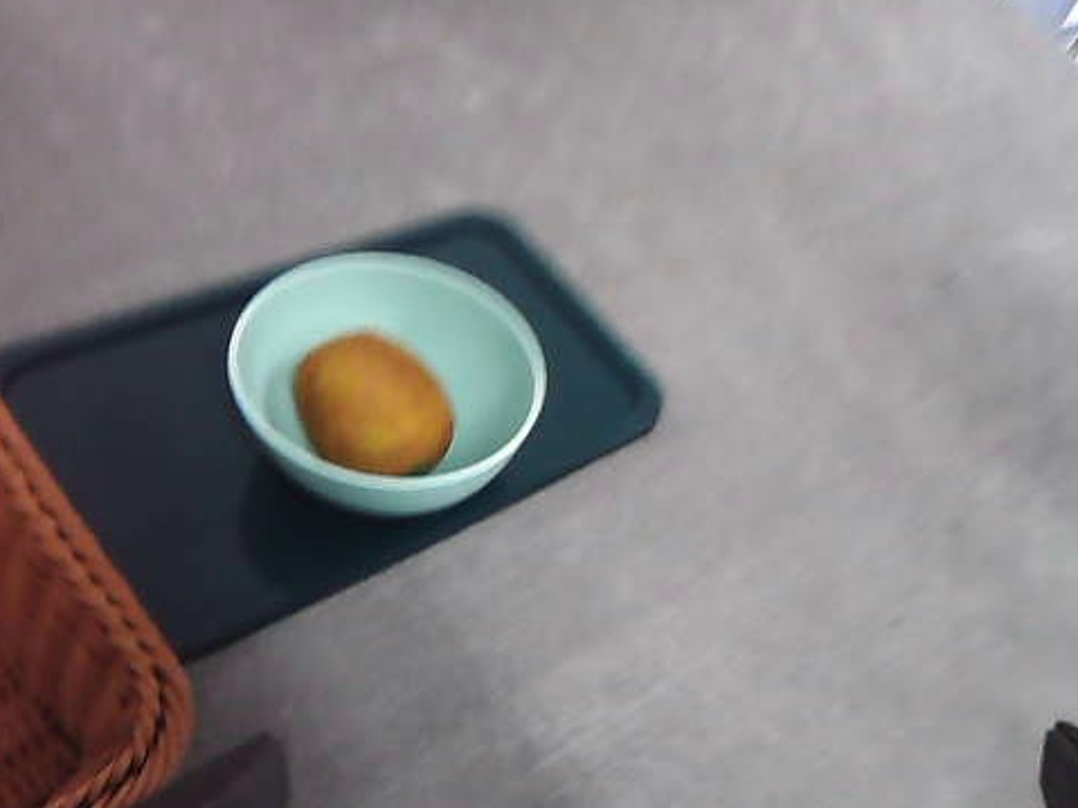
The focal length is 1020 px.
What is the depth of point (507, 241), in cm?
54.4
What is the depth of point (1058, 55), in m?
0.863
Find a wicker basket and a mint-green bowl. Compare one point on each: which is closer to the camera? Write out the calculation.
Wicker basket: at (59, 689), depth ≈ 33.6 cm
Mint-green bowl: at (455, 320), depth ≈ 45.8 cm
Compare the depths: 33.6 < 45.8
Closer: wicker basket
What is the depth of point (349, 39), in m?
0.607
